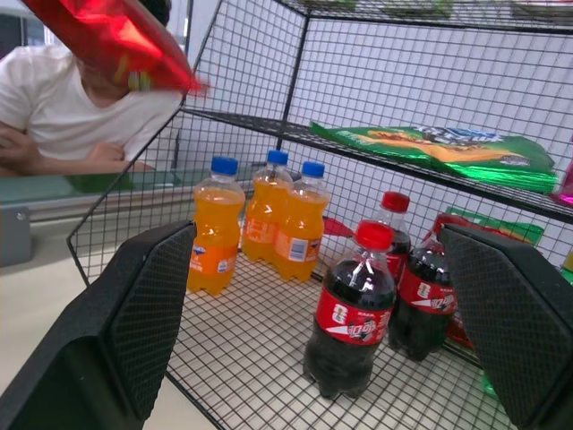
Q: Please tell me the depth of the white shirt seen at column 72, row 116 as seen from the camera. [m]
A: Roughly 0.863 m.
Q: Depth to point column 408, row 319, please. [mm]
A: The depth is 360 mm.
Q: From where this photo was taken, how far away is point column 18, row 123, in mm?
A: Somewhere near 834 mm.
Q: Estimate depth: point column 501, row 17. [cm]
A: It's 34.6 cm away.
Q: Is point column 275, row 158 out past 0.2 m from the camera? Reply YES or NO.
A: YES
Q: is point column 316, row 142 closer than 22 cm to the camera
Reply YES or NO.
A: NO
